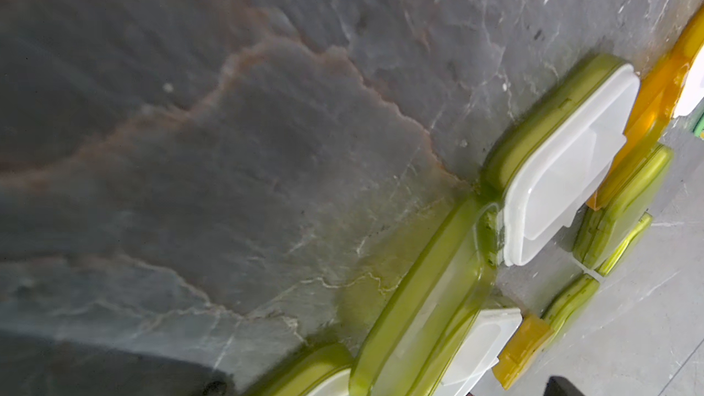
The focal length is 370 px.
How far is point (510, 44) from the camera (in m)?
0.095
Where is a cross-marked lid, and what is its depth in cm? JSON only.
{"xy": [547, 167], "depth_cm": 11.5}
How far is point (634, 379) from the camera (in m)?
0.712
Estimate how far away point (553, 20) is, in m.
0.102
